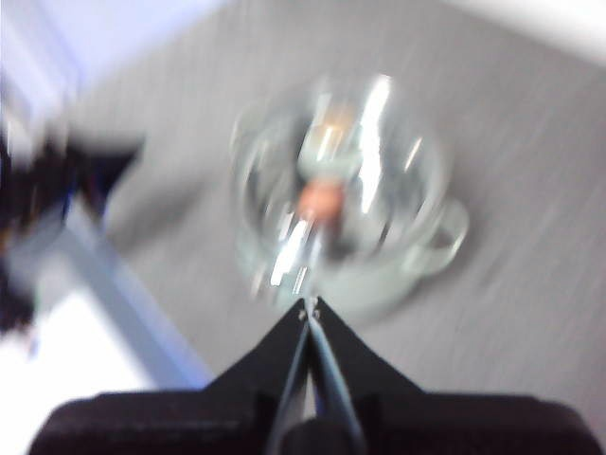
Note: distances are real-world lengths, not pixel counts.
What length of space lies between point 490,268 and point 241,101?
1.628 ft

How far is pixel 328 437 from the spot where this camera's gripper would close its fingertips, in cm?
6.8

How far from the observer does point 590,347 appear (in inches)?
18.69

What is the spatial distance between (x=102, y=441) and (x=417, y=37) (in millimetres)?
873

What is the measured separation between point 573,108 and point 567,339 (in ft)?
1.259

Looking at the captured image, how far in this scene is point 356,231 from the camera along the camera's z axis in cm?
57.3

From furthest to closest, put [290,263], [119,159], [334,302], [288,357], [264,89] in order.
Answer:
[264,89] → [119,159] → [334,302] → [290,263] → [288,357]

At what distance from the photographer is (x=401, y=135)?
510 millimetres

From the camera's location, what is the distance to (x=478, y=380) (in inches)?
18.44

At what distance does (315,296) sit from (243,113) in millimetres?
416

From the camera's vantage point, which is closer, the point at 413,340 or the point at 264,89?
the point at 413,340

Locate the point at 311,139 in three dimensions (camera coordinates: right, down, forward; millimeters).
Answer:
(0, -91, 448)

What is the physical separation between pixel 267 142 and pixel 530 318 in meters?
0.379

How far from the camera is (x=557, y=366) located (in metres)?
0.468

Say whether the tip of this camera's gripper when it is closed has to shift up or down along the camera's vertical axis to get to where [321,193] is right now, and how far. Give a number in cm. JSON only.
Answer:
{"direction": "up", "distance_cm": 6.2}

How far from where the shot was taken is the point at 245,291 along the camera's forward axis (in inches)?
21.95

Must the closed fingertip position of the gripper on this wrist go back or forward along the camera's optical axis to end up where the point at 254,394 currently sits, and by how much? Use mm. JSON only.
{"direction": "back", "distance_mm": 76}

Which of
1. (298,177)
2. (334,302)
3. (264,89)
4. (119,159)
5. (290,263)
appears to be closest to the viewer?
(290,263)

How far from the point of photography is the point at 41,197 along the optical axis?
43.6cm

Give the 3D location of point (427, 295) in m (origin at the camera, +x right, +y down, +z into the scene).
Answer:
(0.145, 0.086, 0.529)

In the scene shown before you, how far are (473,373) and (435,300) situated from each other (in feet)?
0.299

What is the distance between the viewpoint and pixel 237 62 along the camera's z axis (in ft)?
2.698

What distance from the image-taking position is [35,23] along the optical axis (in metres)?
0.773

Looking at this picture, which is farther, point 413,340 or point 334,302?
point 413,340

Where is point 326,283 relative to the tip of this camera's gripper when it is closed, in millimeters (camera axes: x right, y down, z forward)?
(16, 33, 301)

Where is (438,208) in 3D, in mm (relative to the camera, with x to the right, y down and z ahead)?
(132, -18, 438)

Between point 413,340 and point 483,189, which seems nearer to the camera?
point 413,340
